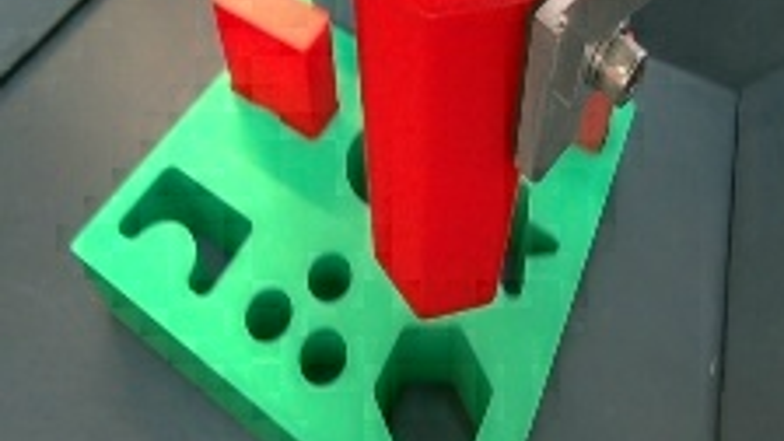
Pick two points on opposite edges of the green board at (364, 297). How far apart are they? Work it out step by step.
Actual size ≈ 23.4 cm
Endpoints: (104, 210), (552, 360)
Size in the image = √((552 − 104)² + (360 − 210)²) = 472 px
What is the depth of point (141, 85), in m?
0.393
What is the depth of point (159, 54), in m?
0.410
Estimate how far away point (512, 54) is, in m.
0.129
